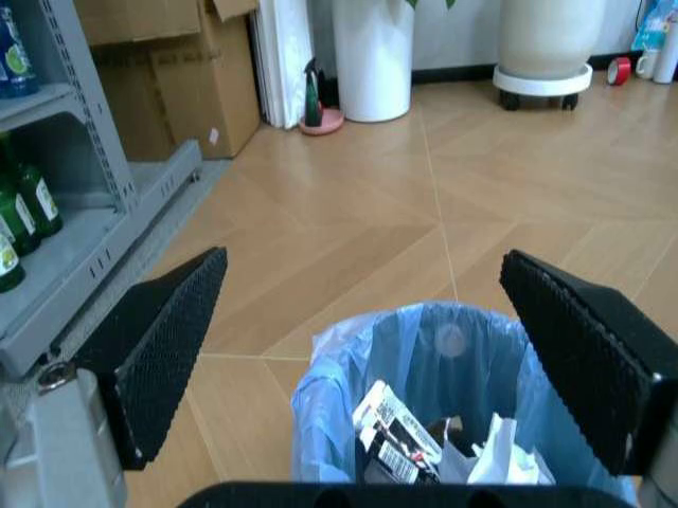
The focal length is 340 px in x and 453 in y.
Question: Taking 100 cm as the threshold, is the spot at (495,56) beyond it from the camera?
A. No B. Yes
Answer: B

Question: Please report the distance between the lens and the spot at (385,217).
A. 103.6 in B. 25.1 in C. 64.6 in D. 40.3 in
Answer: D

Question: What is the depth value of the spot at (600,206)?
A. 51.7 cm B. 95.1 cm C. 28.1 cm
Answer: B

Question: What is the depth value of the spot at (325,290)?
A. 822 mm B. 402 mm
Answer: A

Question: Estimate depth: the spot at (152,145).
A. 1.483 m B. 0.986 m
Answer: A

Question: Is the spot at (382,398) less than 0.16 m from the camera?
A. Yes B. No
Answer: B

